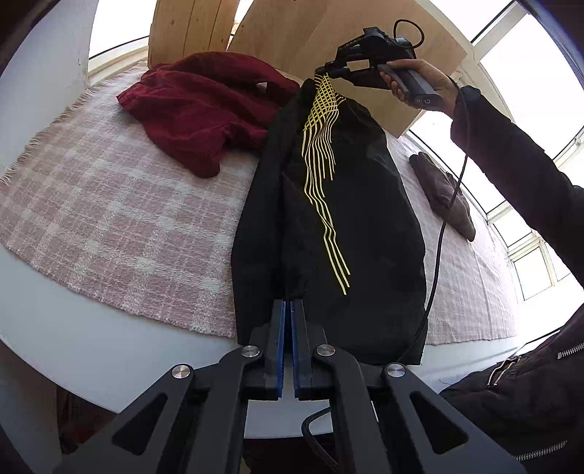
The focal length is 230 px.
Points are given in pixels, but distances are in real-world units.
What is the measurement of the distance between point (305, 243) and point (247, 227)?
4.9cm

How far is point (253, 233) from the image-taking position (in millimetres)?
178

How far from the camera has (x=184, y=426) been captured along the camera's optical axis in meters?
0.045

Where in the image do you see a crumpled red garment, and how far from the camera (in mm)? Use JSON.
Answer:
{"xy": [204, 106], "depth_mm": 213}

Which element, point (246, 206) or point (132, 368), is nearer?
point (132, 368)

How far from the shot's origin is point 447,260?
1.218 feet

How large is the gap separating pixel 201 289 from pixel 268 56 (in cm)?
56.2

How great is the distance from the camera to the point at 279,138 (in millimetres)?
233

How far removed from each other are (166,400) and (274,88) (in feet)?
1.228

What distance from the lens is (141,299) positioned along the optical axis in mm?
130

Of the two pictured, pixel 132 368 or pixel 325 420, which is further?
pixel 325 420

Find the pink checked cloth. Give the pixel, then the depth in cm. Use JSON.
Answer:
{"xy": [109, 211], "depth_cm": 14.3}

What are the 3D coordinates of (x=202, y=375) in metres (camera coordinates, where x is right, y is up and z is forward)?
(-0.031, -0.046, 0.067)

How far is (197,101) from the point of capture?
0.211m

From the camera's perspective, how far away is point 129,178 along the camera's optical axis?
0.163 m

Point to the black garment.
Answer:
(328, 226)

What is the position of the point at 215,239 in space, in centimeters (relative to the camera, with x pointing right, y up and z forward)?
(-5.9, 0.7, 17.8)

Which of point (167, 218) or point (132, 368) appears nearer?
point (132, 368)

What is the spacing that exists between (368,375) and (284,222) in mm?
145

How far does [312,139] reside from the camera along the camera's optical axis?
26.2 centimetres
